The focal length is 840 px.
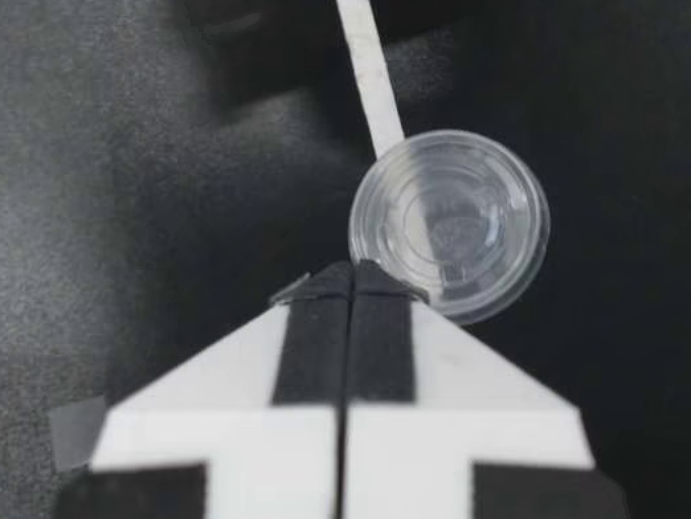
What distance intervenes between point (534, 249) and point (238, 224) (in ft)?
0.28

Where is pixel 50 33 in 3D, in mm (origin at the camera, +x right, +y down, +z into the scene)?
(-97, -74, 279)

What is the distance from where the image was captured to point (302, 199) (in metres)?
0.24

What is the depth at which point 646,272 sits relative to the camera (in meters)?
0.21

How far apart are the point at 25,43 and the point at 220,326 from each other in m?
0.12

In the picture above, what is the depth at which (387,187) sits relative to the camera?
0.22 m

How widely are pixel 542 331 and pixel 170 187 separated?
11.7 centimetres

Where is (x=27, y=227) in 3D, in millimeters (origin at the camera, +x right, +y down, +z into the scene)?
(-99, -10, 264)

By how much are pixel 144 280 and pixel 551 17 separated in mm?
138

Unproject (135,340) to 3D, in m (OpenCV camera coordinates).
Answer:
(-0.061, 0.024, 0.245)

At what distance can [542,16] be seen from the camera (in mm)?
238

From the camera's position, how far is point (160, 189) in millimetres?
255

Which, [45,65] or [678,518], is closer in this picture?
[678,518]

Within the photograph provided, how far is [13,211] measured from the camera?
266 millimetres

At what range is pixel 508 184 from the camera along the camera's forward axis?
0.719 ft

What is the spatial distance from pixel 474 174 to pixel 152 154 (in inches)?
3.94

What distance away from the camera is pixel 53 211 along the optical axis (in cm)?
26.3

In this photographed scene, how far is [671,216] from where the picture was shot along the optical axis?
0.710 ft

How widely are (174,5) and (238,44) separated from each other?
28 millimetres
